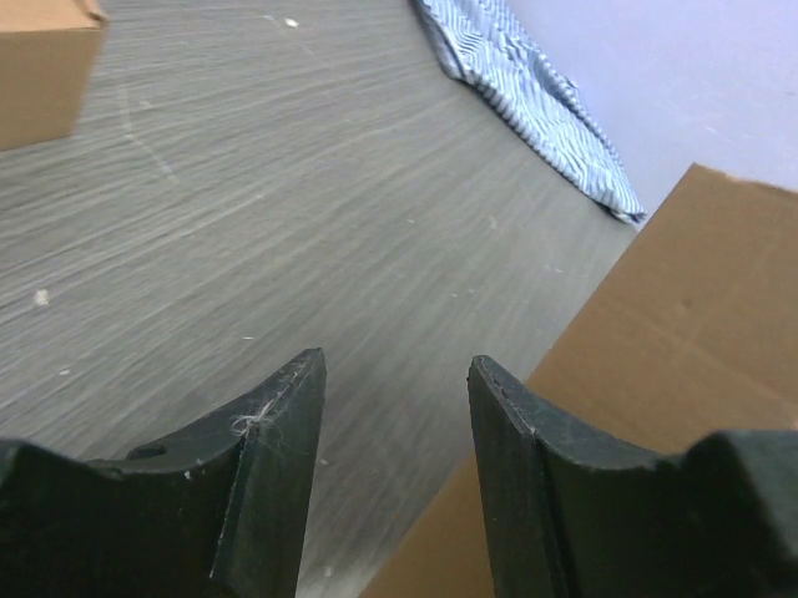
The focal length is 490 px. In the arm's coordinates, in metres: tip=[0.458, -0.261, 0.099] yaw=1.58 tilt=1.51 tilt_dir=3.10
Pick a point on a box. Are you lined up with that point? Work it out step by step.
Box: at (51, 37)
Spot straight below the gripper: (268, 430)
Error right in the picture: about -0.118 m
Error up in the picture: about 0.080 m
Picture right, in the arm's axes = (cos(yaw), sin(yaw)) = (cos(1.58), sin(1.58)) = (-0.009, 1.000)
Picture up, in the arm's axes = (-sin(yaw), cos(yaw)) = (-1.000, -0.009)
Move = error right * picture right + error up * picture up = -0.118 * (-0.009, 1.000) + 0.080 * (-1.000, -0.009) = (-0.079, -0.119) m
Target = tip + move = (0.458, -0.261) + (-0.079, -0.119) = (0.379, -0.380) m
Distance to move = sqrt((-0.079)^2 + (-0.119)^2) = 0.143 m
Lined up (within 0.02 m)? 0.143 >= 0.02, so no
